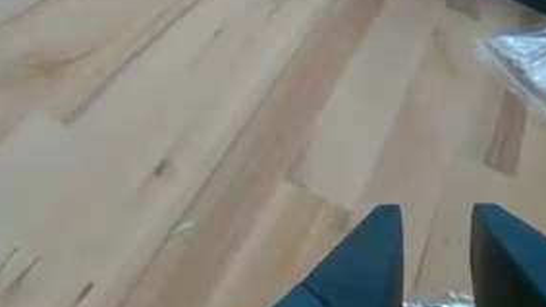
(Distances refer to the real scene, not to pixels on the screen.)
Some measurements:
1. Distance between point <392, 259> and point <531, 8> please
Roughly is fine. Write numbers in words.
Fifty-two centimetres
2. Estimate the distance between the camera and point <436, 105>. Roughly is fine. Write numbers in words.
Forty-two centimetres
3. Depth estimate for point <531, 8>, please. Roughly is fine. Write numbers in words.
Fifty-three centimetres
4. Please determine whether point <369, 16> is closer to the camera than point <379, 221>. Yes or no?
No
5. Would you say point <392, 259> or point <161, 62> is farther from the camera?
Point <161, 62>
